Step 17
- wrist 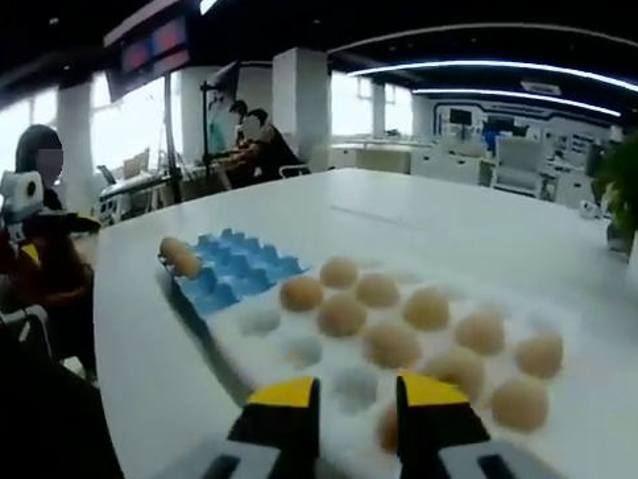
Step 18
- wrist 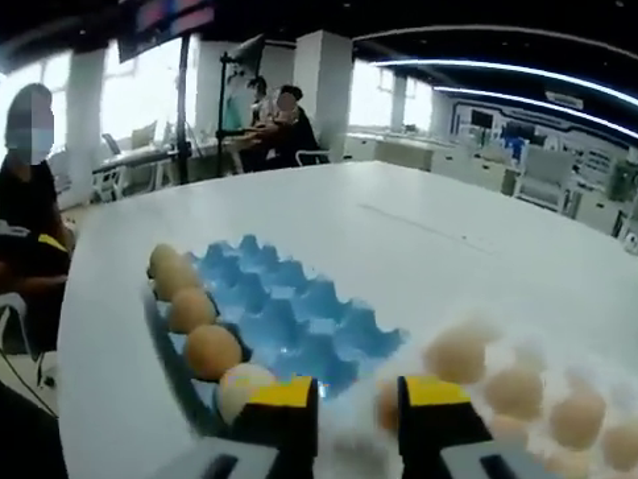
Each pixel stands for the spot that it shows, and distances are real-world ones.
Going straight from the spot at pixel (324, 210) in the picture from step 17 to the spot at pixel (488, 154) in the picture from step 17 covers 242.8 centimeters.
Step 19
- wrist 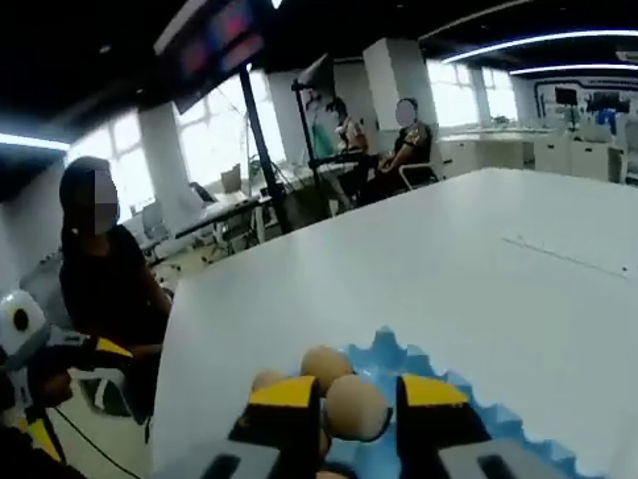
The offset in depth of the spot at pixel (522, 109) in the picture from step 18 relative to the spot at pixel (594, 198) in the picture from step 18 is 398.5 centimeters.
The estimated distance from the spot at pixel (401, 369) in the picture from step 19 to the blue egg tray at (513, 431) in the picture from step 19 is 10.5 centimeters.
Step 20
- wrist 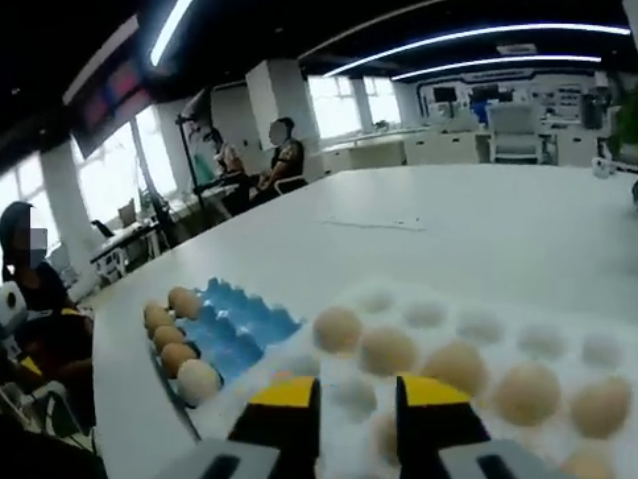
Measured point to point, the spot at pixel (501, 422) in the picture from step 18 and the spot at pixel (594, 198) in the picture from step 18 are 257.2 centimeters apart.
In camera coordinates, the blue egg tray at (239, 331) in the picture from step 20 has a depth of 26.7 centimeters.
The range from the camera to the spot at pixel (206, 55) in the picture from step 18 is 362.5 centimeters.
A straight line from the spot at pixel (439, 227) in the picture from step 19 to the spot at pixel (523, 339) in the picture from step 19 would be 35.1 centimeters long.
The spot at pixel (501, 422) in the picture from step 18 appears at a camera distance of 9.5 centimeters.
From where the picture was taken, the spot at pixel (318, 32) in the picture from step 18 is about 353.5 centimeters away.
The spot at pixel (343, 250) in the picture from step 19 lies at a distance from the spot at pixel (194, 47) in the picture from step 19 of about 82.4 centimeters.
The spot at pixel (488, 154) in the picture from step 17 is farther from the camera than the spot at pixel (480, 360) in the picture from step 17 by 215.0 centimeters.
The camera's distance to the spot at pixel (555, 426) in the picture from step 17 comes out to 8.9 centimeters.
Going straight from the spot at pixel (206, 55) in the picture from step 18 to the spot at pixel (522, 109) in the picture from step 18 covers 760.1 centimeters.
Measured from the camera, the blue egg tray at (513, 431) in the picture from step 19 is 10.8 centimeters away.
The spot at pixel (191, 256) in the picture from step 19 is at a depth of 382.6 centimeters.
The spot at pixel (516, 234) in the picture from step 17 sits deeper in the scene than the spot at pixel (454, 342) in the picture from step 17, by 28.7 centimeters.
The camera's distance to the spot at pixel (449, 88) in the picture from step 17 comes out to 571.3 centimeters.
